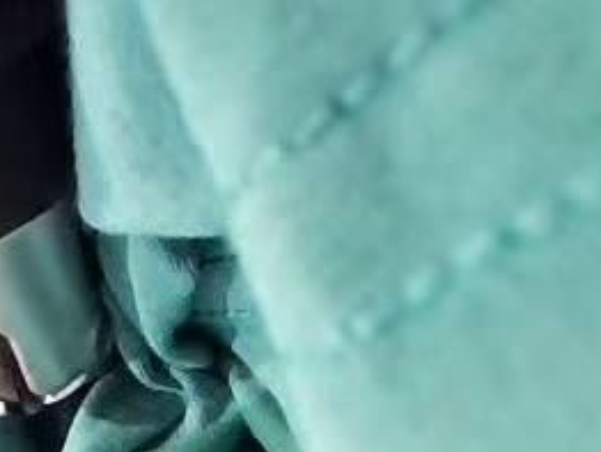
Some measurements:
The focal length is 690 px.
depth of point (147,19): 2.2 in
depth to point (508,17): 1.8 in
farther of point (489,164) and point (127,308): point (127,308)
depth reading for point (324,99): 1.9 in
